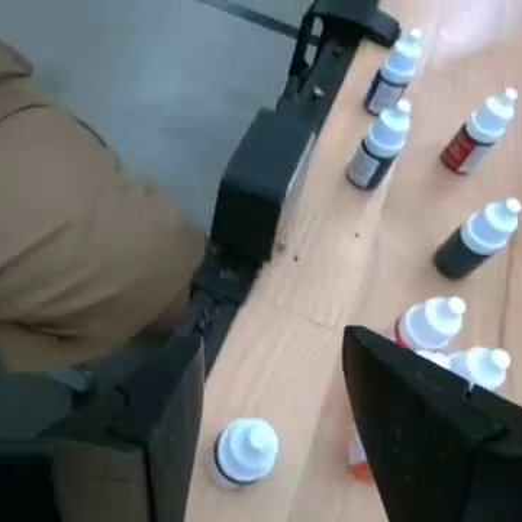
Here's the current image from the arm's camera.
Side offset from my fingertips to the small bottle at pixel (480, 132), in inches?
4.6 inches right
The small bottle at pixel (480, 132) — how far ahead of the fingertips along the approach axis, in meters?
about 0.150 meters
